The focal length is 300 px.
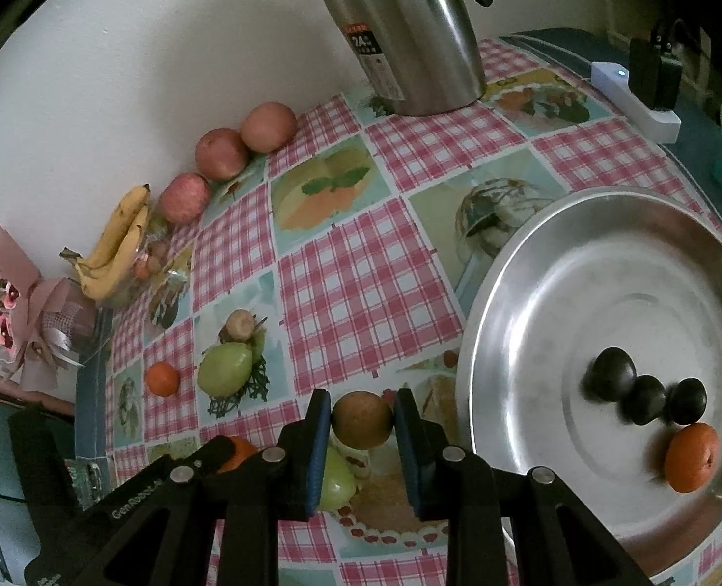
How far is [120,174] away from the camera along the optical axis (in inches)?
13.39

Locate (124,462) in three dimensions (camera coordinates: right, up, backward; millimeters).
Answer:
(-330, -223, -268)

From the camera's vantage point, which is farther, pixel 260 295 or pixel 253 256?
pixel 253 256

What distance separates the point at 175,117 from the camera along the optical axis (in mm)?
314

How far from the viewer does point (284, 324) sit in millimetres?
230

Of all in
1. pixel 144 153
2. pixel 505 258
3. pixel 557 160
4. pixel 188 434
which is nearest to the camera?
pixel 505 258

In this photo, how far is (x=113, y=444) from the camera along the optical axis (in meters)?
0.294

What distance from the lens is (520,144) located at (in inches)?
8.01

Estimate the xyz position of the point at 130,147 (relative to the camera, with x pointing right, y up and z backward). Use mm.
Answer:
(-342, 231, -316)

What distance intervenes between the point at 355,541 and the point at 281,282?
8.13 inches

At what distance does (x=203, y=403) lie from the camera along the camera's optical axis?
0.239 meters

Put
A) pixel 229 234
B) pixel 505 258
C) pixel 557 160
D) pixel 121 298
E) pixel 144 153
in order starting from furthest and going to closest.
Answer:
pixel 121 298 > pixel 144 153 > pixel 229 234 > pixel 557 160 > pixel 505 258

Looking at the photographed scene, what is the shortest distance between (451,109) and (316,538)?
382 mm

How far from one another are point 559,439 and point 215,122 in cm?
50.4

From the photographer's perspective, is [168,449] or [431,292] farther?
[168,449]

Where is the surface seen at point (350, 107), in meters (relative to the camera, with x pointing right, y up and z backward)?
(-0.012, 0.235, -0.328)

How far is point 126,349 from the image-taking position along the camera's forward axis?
0.346 meters

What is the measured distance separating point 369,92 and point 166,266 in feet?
1.216

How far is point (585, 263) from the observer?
148 mm

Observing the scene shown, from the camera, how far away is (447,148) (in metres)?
0.232

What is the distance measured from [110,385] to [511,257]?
0.552 meters

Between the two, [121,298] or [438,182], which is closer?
[438,182]

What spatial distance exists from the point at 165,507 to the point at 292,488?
0.034 meters
